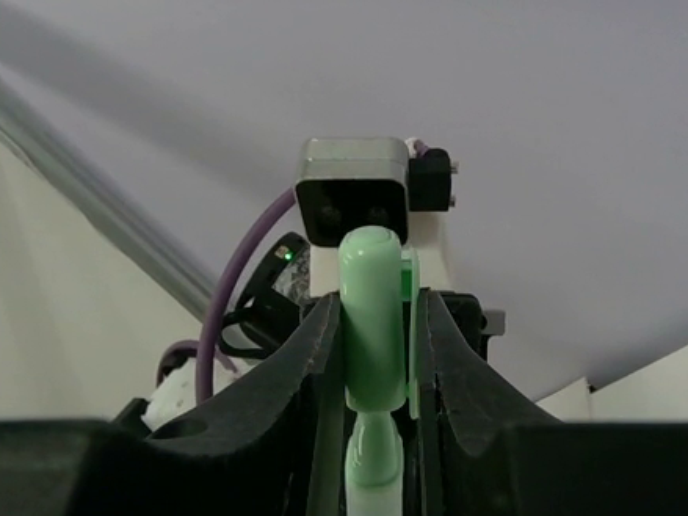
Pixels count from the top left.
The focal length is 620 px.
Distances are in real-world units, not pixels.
point (231, 39) ↔ point (474, 32) distance:
247 mm
farther-by point (231, 39) vs point (663, 10):
144 mm
point (516, 152) depth (from camera):
596 mm
point (168, 35) → point (516, 152) length:
380 mm
